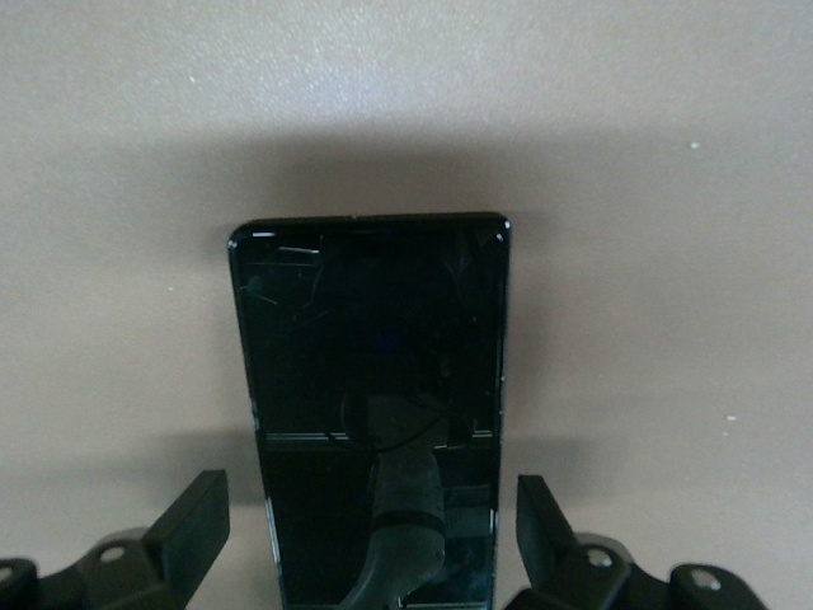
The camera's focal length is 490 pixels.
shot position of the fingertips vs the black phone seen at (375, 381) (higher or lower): Lower.
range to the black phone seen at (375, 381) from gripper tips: 51 mm.
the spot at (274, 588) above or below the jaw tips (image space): Below.
